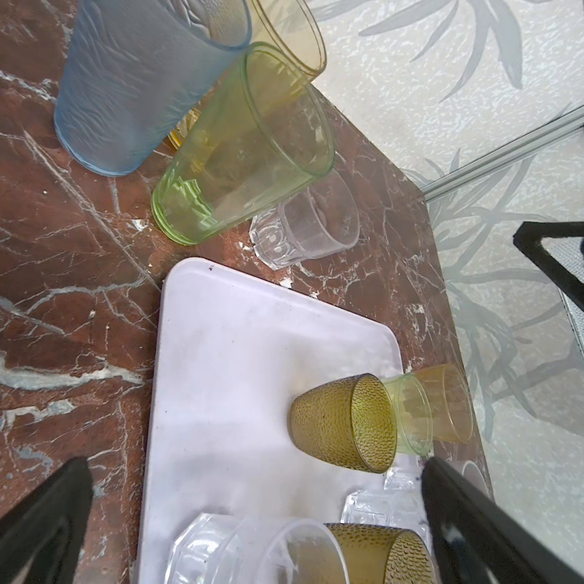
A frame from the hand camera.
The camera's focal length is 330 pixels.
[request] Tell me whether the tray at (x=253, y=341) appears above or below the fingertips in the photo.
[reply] above
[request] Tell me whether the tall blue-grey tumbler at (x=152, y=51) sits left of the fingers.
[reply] yes
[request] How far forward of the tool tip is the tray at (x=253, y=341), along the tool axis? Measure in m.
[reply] ~0.197 m
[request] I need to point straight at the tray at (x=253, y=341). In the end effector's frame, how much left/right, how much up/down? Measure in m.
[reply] 0.005 m to the left and 0.095 m down
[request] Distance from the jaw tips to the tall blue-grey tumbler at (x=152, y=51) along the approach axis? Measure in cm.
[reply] ~13.5 cm
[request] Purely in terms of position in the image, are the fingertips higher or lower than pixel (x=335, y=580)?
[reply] higher
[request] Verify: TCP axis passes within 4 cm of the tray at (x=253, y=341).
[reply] no
